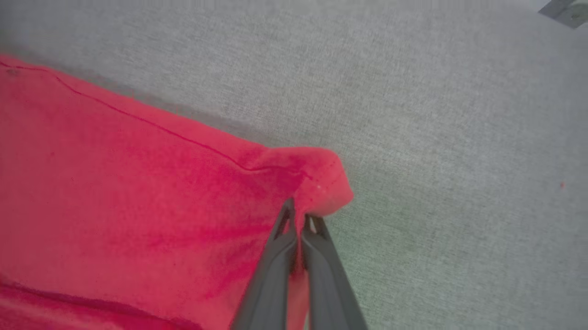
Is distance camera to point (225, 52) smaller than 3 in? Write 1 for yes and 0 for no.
0
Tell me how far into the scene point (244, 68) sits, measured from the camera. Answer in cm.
Depth: 16 cm.
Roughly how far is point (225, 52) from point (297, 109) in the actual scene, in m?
They're about 0.07 m apart.
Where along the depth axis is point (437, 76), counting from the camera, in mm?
Close to 162 mm.
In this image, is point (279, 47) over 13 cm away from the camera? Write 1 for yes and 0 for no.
1
